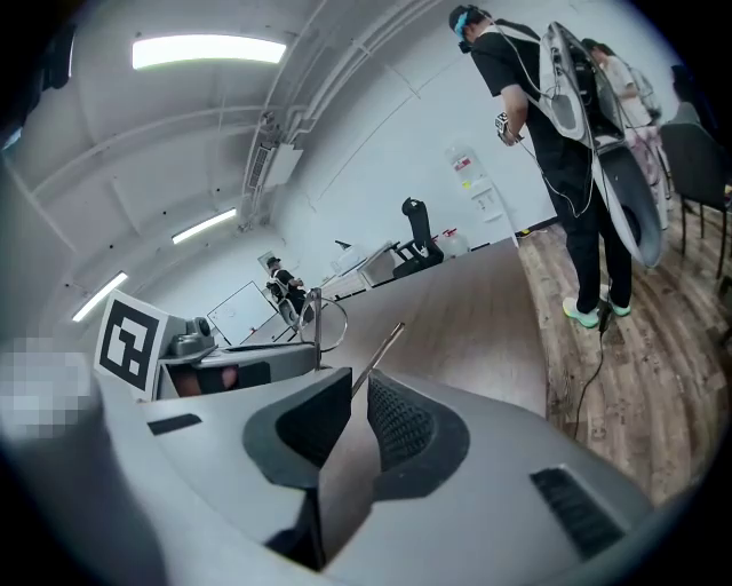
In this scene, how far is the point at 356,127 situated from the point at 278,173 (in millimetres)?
1457

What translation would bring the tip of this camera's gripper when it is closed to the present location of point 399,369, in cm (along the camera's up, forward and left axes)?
(-11.7, 22.3, -8.5)

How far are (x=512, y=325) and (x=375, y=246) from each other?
8.729 feet

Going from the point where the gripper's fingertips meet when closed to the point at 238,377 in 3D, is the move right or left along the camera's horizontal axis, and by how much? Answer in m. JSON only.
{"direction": "left", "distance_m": 0.089}

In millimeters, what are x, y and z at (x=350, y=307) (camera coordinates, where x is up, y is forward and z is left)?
(-110, 897, 57)

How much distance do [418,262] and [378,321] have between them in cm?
136.1

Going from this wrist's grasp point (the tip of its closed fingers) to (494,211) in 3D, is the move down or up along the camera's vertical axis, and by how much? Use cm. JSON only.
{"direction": "up", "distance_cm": 82.8}

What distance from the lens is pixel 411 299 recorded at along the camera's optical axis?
0.546 meters

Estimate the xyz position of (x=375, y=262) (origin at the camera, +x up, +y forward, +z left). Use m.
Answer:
(0.404, 2.921, -0.242)

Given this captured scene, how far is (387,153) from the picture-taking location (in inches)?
74.42

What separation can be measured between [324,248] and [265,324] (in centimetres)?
214.9

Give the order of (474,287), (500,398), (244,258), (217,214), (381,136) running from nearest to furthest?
(500,398) < (474,287) < (381,136) < (217,214) < (244,258)

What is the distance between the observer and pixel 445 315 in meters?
0.373

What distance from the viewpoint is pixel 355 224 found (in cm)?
277.4

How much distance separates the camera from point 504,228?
57.87 inches

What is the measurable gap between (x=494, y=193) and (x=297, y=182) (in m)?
3.170

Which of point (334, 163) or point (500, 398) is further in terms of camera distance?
point (334, 163)

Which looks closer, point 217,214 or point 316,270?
point 217,214

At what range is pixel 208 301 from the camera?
295.4 cm

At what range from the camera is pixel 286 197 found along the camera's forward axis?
3.303 metres

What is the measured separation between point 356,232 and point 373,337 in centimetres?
258.3

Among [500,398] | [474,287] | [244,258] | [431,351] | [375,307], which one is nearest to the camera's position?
[500,398]

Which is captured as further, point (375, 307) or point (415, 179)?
point (415, 179)

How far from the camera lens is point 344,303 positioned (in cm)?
100.5

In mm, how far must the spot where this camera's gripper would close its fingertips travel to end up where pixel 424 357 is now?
259

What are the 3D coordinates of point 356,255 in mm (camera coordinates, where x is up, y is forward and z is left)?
(383, 2143, 66)

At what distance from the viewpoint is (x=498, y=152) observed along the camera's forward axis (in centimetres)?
122.3
